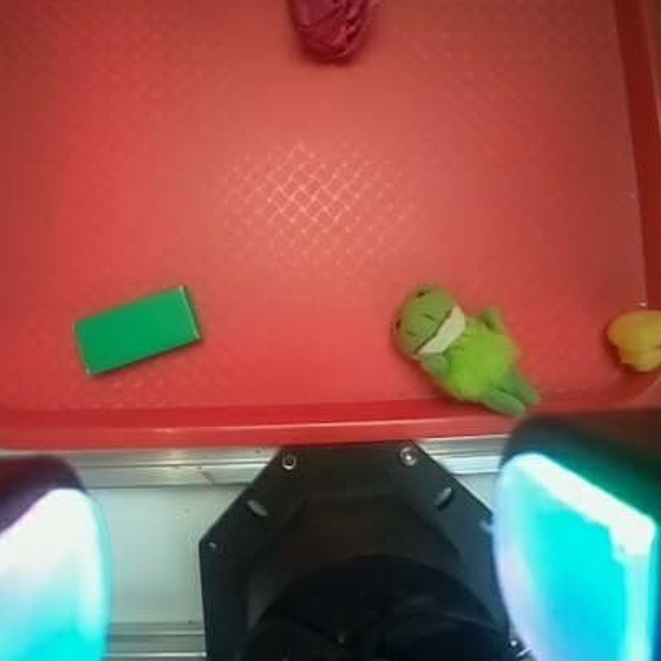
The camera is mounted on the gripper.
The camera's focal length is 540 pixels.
I'd like to know the width of the green block. Round it.
=> Around 3 centimetres, I'd say.
distance the green plush frog near column 460, row 348 and the green block near column 138, row 327
Round it.
=> Approximately 16 centimetres.
What's the straight distance from the small yellow duck near column 645, row 338 over to the tray near column 5, row 99? Round it.
=> approx 37 centimetres
